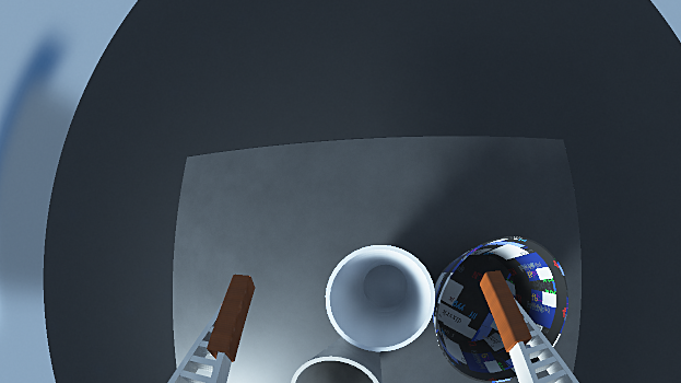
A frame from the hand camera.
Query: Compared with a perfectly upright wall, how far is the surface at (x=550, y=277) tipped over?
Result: 5°
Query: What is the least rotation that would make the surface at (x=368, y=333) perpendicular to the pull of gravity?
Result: 84°
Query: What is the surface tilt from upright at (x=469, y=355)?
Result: 6°
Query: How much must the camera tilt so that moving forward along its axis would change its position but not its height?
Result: 71°
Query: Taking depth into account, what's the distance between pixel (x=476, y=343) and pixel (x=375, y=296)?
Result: 12 cm
